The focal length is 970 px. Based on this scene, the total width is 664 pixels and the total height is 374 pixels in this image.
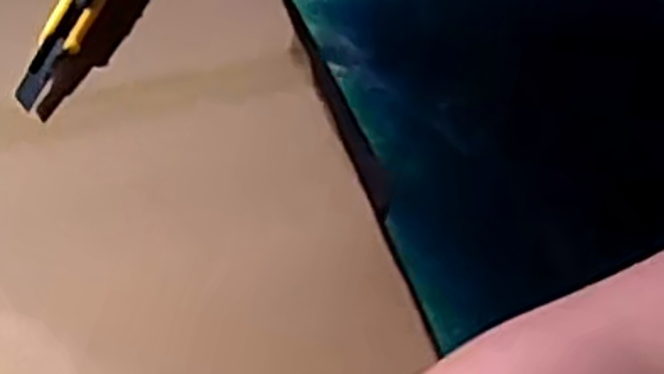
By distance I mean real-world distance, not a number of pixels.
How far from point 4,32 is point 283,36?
21.8 cm

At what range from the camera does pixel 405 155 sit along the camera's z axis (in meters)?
1.680

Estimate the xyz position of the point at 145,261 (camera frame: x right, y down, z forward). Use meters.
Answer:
(-0.124, 0.050, 0.640)

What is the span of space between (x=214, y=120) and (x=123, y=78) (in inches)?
3.07

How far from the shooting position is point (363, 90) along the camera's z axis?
1.777 metres

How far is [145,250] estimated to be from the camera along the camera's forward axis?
2.119ft

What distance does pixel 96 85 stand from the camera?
2.379 feet

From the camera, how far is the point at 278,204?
0.688 metres

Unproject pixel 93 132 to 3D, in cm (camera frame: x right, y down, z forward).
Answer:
(-17.4, -4.1, 70.2)

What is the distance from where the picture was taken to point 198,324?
0.614 metres

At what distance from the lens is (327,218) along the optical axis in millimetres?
691

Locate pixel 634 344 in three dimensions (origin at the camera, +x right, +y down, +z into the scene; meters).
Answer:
(0.104, 0.056, 0.359)

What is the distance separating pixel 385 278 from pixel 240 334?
0.370 feet

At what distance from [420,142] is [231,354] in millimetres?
1135

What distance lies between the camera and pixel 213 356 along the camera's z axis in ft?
1.983

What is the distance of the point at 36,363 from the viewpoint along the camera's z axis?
58.4 centimetres

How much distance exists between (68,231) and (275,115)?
18.1cm

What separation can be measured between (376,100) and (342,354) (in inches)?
45.66
